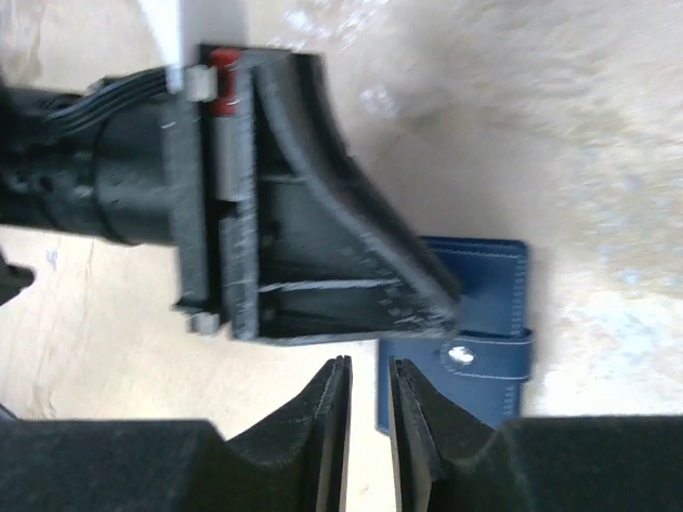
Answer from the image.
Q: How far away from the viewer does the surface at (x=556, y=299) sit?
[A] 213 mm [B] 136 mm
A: [A]
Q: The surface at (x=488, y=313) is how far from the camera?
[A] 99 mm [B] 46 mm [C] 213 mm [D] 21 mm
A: [C]
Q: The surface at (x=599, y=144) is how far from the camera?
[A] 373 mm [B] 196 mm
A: [B]
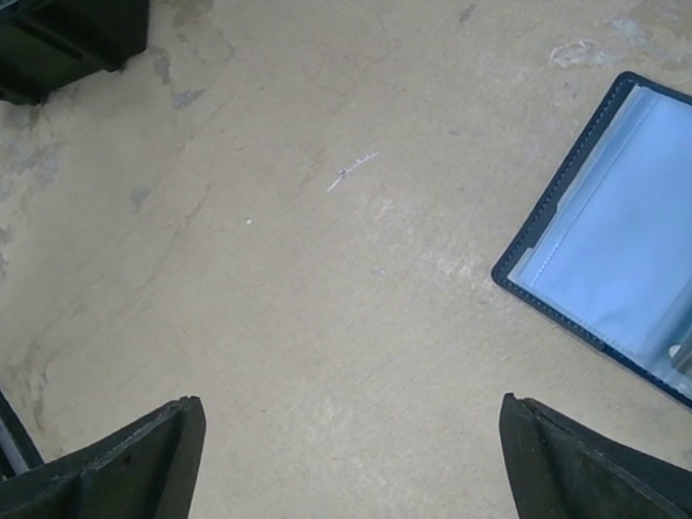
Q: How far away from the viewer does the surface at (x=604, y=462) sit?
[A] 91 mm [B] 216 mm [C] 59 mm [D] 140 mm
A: [A]
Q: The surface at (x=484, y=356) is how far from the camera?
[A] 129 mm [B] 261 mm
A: [B]
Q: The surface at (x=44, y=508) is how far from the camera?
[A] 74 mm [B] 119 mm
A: [A]
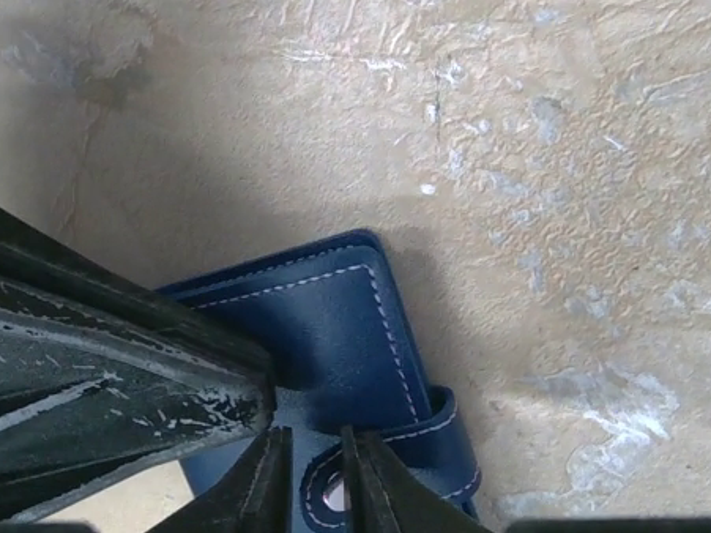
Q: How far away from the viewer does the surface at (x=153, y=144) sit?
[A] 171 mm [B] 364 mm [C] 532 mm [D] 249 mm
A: [A]
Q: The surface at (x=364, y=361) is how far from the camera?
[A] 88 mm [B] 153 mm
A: [B]
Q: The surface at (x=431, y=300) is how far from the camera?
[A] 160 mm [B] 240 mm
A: [A]
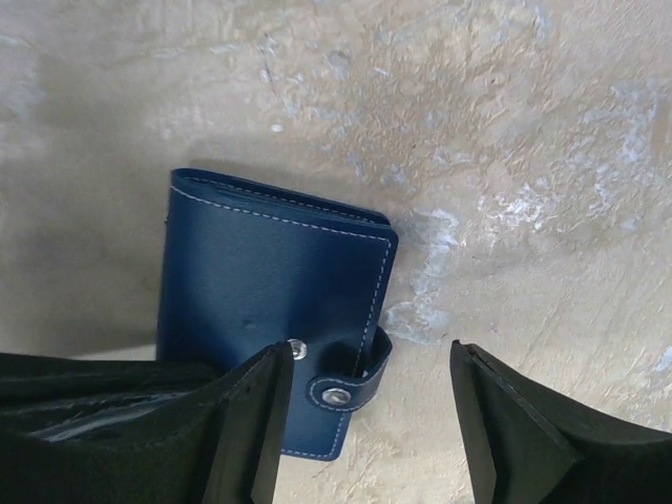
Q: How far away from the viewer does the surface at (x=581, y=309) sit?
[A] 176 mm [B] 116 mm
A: [A]
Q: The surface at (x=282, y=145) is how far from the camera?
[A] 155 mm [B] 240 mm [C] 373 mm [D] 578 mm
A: [A]
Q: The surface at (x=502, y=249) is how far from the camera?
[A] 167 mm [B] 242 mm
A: [A]
